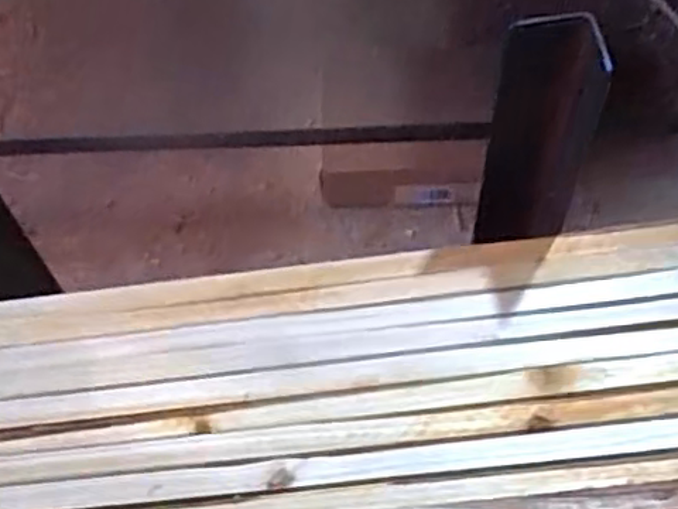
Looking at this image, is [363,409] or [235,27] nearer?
[363,409]

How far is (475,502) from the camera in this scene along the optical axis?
0.38 metres

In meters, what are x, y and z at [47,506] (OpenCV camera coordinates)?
(-0.137, 0.118, 0.380)

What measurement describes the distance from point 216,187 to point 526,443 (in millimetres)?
1036

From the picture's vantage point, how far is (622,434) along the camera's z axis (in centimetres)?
39.4

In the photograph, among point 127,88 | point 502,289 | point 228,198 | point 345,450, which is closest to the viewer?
point 345,450

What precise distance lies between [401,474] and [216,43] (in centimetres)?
138.3

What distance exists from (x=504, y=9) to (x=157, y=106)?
2.203ft

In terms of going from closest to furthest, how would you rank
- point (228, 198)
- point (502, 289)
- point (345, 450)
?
point (345, 450) → point (502, 289) → point (228, 198)

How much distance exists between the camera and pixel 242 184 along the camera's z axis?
53.37 inches

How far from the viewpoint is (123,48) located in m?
1.68

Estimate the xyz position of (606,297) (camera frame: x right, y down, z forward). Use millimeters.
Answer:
(141, 23, 437)

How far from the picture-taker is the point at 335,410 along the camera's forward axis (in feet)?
1.32

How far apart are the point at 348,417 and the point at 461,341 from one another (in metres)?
0.07

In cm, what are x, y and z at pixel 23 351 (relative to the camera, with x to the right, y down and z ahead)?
(-16.4, 5.0, 42.6)

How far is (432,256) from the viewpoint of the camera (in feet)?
1.48

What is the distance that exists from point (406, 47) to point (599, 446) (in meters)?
1.29

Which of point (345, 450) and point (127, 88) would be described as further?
point (127, 88)

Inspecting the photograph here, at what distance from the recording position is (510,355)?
0.42 meters

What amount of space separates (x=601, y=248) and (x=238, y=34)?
1.29 metres

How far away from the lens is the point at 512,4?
158.9 cm

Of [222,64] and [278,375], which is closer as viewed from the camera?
[278,375]

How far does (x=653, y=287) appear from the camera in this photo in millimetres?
440
